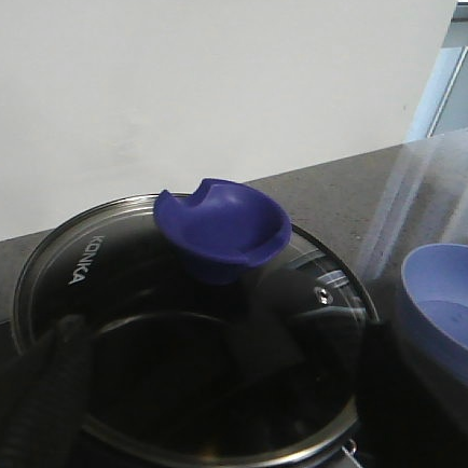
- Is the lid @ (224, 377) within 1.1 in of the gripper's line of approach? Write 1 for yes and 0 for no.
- 0
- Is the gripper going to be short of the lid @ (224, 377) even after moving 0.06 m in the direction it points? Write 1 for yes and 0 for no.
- 1
